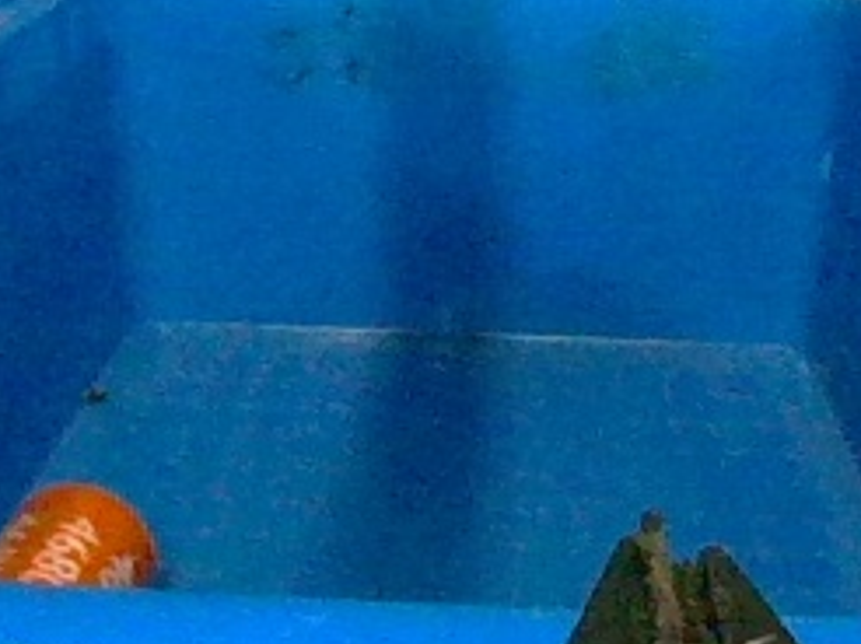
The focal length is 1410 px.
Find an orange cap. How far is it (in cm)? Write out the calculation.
Location: (71, 537)
Edge pixels: (1, 533), (152, 533)
Span in pixels = 152 − 1 = 151 px
Real span ≈ 4.4 cm
Depth = focal length × real span ÷ span in pixels = 1410 × 4.4 ÷ 151 = 41.1 cm
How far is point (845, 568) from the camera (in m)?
0.464
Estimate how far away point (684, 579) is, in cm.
9.6
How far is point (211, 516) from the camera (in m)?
0.485
